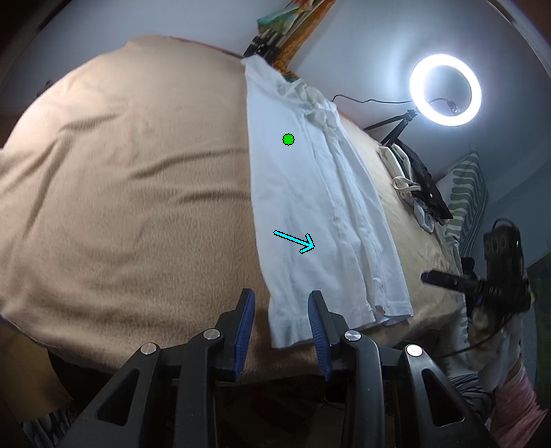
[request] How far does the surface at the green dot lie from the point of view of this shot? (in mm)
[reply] 256
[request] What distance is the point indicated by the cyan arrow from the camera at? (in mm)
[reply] 182
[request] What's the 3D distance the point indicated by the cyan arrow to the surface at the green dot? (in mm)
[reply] 156
